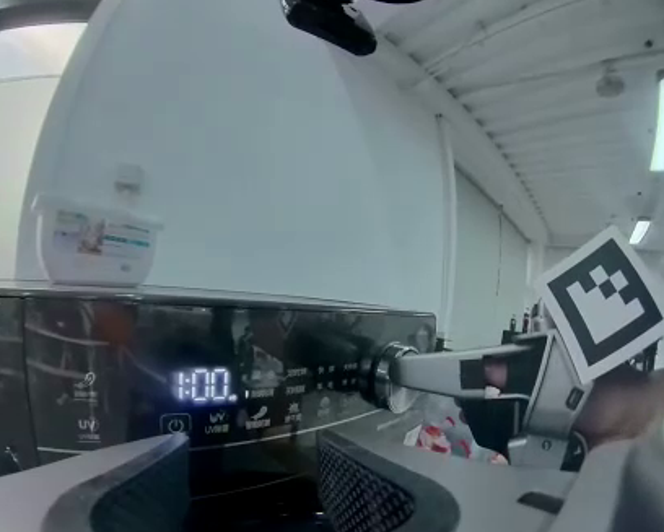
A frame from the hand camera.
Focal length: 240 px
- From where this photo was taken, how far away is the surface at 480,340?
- Roughly 2.783 m.
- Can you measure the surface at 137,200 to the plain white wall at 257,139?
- Estimated: 0.550 m.
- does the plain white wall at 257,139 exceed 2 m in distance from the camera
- No
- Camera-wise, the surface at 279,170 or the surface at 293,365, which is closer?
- The closer one is the surface at 293,365.
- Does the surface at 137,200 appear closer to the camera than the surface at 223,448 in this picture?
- No
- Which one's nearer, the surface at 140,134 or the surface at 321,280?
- The surface at 140,134 is nearer.
